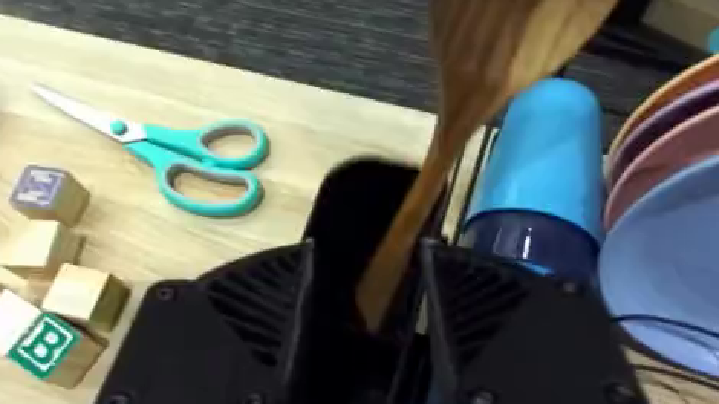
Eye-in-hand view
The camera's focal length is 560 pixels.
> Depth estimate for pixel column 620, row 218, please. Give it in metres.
Maybe 0.259 m.
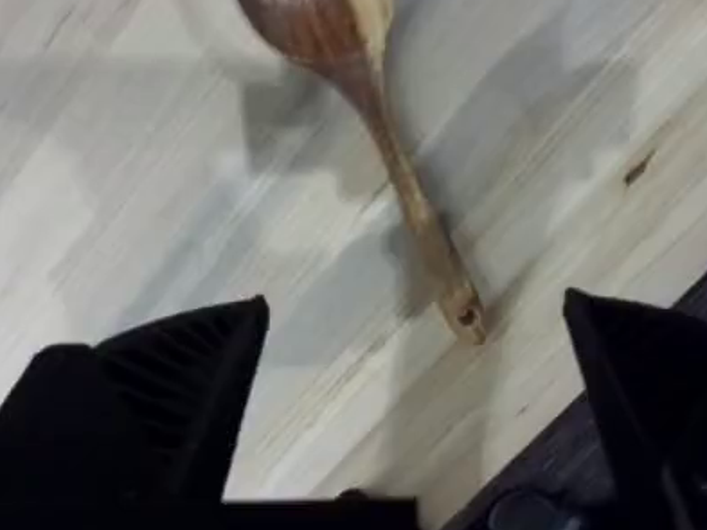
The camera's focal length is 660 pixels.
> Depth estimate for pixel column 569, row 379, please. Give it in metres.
Maybe 0.380 m.
